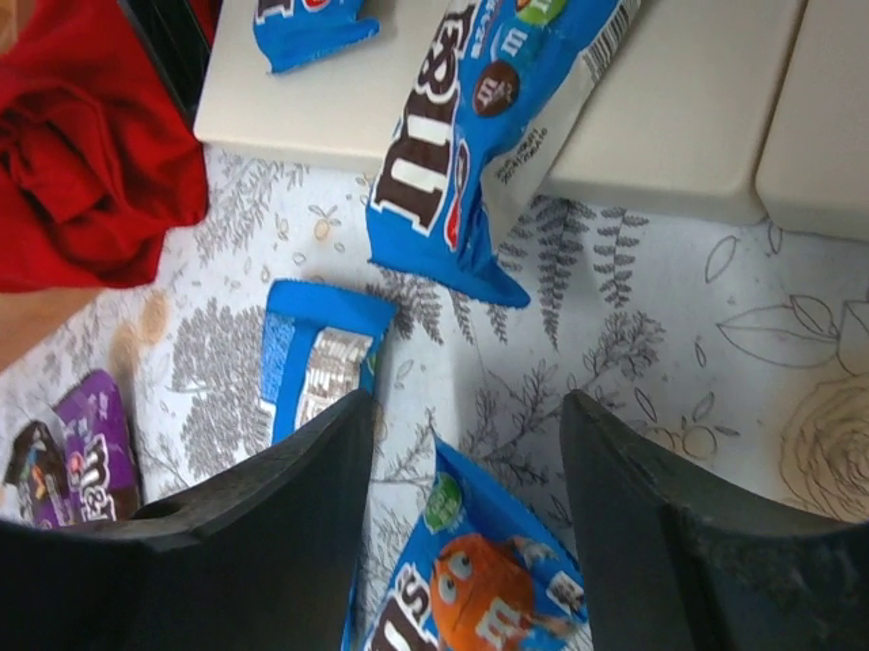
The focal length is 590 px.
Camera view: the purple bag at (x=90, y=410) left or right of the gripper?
left

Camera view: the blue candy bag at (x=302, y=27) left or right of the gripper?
left

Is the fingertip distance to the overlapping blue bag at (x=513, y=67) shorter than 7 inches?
yes

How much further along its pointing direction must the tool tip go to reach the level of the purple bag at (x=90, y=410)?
9.3 centimeters

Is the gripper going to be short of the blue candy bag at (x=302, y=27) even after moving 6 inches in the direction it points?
no

